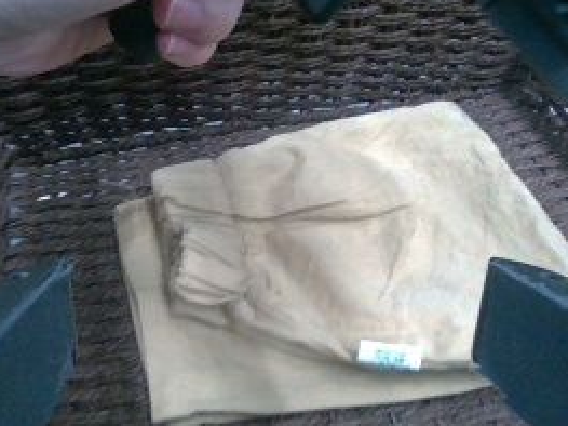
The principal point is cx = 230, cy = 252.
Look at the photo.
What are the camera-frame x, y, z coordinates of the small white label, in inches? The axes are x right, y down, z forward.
(2.4, 1.7, 7.7)
